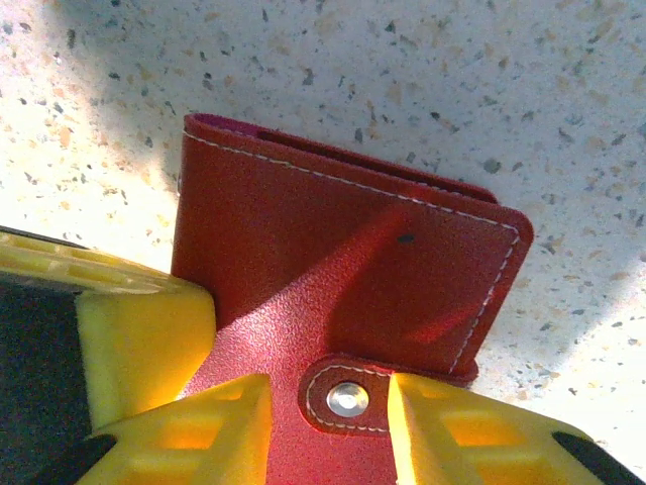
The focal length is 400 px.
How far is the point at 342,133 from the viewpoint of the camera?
0.092m

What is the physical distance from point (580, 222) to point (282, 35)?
80mm

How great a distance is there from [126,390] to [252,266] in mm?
34

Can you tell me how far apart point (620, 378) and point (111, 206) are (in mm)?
145

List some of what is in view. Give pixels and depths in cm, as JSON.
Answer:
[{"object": "card holder", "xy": [333, 252], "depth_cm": 8.4}]

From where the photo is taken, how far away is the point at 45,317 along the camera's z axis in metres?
0.060

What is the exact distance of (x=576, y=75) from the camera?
0.080m

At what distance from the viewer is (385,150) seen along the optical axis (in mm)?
92

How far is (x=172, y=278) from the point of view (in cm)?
9.3

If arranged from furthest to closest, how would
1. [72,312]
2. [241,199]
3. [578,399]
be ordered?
1. [578,399]
2. [241,199]
3. [72,312]

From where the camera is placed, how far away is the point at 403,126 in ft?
0.292

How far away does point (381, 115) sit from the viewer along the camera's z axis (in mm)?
89

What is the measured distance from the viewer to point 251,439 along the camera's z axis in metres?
0.072

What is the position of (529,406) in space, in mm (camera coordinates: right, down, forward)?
(58, 45, 111)

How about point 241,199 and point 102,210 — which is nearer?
point 241,199

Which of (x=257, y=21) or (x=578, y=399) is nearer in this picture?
(x=257, y=21)

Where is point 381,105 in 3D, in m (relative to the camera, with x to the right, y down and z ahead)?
(0.013, -0.032, 0.088)

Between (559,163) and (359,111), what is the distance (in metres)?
0.046
